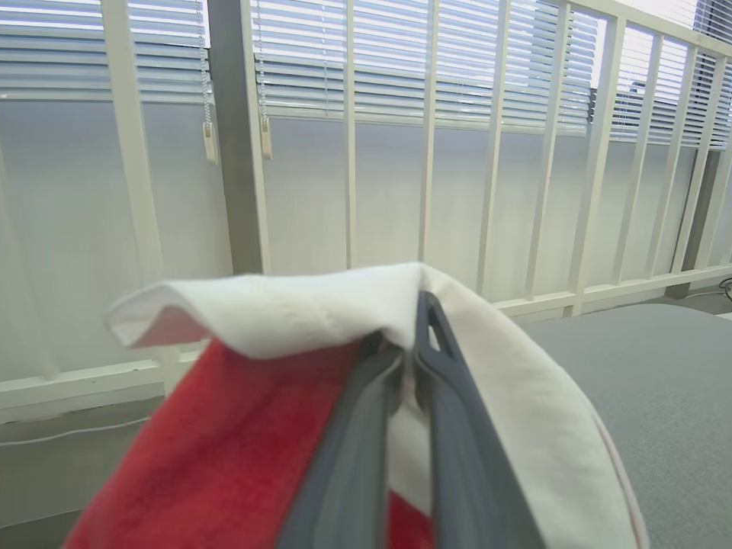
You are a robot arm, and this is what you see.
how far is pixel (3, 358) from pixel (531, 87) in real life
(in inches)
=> 58.3 inches or so.
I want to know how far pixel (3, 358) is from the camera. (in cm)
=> About 90.9 centimeters from the camera.
